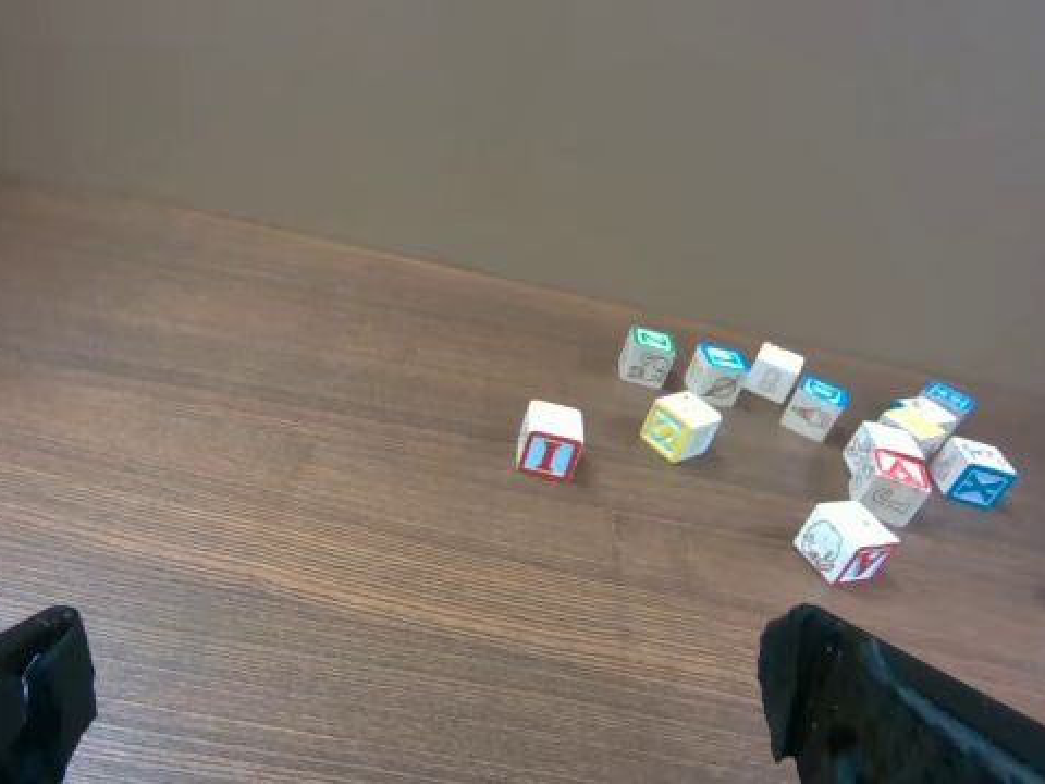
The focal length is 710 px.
width of the tree cube near (x=845, y=543) in scene: 4.4 centimeters
the baseball cube near (x=678, y=432) width across: 4.2 centimeters
more remote of the tree cube near (x=845, y=543) and the baseball cube near (x=678, y=432): the baseball cube
